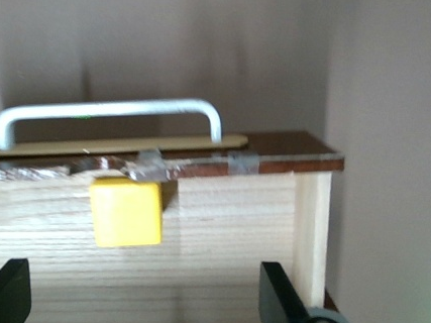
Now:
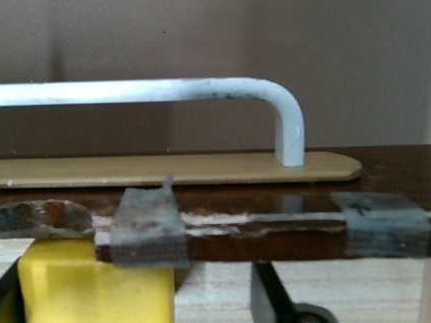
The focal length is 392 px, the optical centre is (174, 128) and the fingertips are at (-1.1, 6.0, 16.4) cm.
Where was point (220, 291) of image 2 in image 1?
[187, 210]
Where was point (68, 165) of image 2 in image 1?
[109, 142]
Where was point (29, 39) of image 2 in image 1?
[68, 66]
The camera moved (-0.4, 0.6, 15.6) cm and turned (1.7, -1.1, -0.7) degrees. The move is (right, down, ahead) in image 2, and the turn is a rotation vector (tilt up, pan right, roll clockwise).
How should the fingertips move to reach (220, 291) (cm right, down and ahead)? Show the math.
In image 1: (187, 210)
Lens distortion: small
With the camera's turn undone = (187, 210) rotated by (-1.7, 1.1, 0.7) degrees = (194, 222)
Shift in y = 222 − 291 = -69 px
Pixels from centre = 222 − 128 = 94 px
Depth = (focal length × move down − pixels from centre × move ahead) / shift = (392 × 0.6 − 94 × 15.6) / (-69) = (235.2 − 1466.4) / (-69) = -1231.2 / (-69) = 17.8 cm
Right of the camera = (x − centre x) × depth / focal length = (220 − 174) × 17.8 / 392 = 2.1 cm
Down from the camera = (y − centre y) × depth / focal length = (291 − 128) × 17.8 / 392 = 7.4 cm
Offset = (right, down, depth) − fingertips = (2.1, 7.4, 17.8) − (-1.1, 6.0, 16.4) = (3.2, 1.4, 1.4) cm
Between the fingers? maybe
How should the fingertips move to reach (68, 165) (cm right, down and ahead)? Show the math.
In image 1: (109, 142)
Lens distortion: small
With the camera's turn undone = (109, 142) rotated by (-1.7, 1.1, 0.7) degrees = (116, 153)
Shift in x = 116 − 68 = 48 px
Pixels from centre = 116 − 174 = -58 px
Depth = (focal length × move right − pixels from centre × move ahead) / shift = (392 × (-0.4) − (-58) × 15.6) / 48 = (-156.8 − (-904.8)) / 48 = 748 / 48 = 15.6 cm
Right of the camera = (x − centre x) × depth / focal length = (68 − 174) × 15.6 / 392 = -4.2 cm
Down from the camera = (y − centre y) × depth / focal length = (165 − 128) × 15.6 / 392 = 1.5 cm
Offset = (right, down, depth) − fingertips = (-4.2, 1.5, 15.6) − (-1.1, 6.0, 16.4) = (-3.1, -4.5, -0.8) cm
Between the fingers? no
